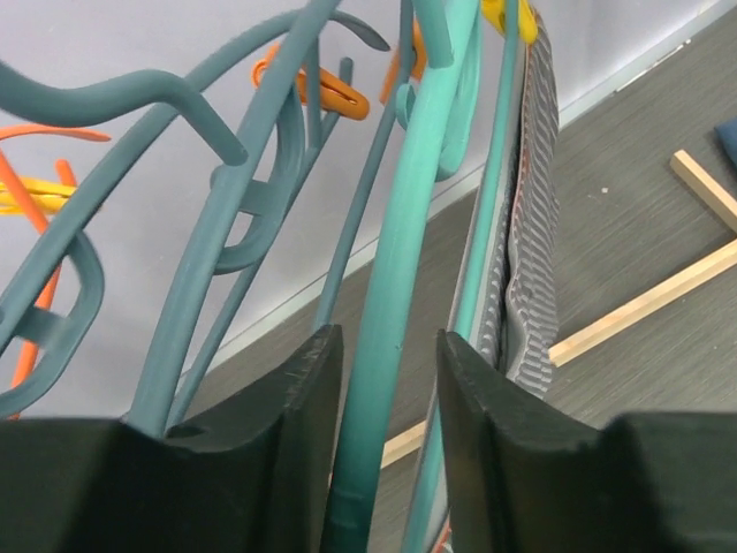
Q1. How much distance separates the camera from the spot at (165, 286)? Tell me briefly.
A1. In this image, the depth of the spot at (165, 286) is roughly 22.0 inches.

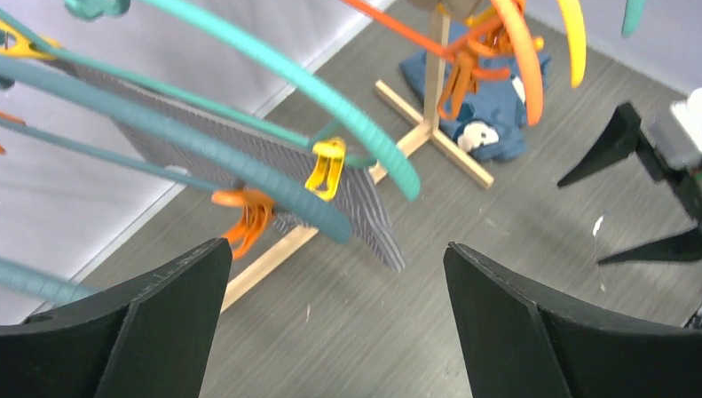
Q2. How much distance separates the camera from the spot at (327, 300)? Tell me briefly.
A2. In this image, the depth of the spot at (327, 300) is roughly 23.0 inches.

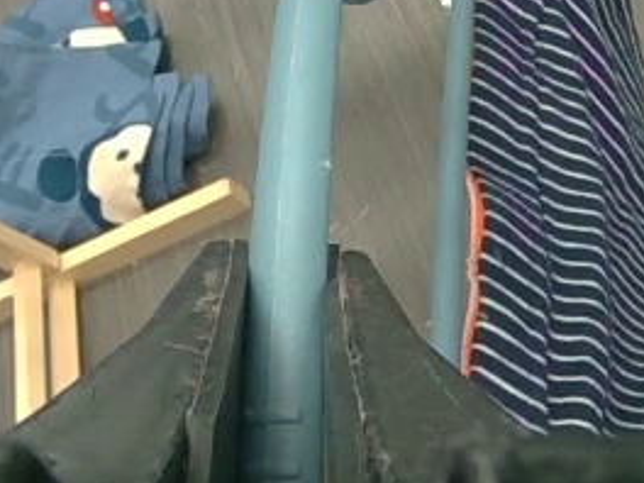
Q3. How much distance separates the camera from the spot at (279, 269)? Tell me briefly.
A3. In this image, the depth of the spot at (279, 269) is roughly 5.0 inches.

